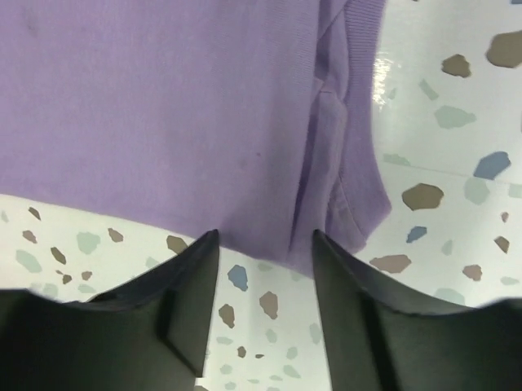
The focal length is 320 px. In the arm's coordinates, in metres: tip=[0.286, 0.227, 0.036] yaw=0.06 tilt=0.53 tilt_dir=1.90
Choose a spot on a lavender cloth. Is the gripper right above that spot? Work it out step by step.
Lavender cloth: at (192, 117)
Where the gripper would land: (267, 230)
Gap right in the picture ≈ -0.034 m
Gap up in the picture ≈ 0.054 m
Picture right, in the arm's axes = (cos(yaw), sin(yaw)) = (cos(0.06), sin(0.06)) = (0.998, 0.060)
Picture up, in the arm's axes = (-sin(yaw), cos(yaw)) = (-0.060, 0.998)
Move = gap right · picture right + gap up · picture up = -0.034 · (0.998, 0.060) + 0.054 · (-0.060, 0.998) = (-0.037, 0.052) m
Goal = tip + move = (0.286, 0.227) + (-0.037, 0.052) = (0.249, 0.279) m
Distance to move = √((-0.037)² + 0.052²) = 0.064 m
Lined up (within 0.02 m)? 0.064 ≥ 0.02, so no
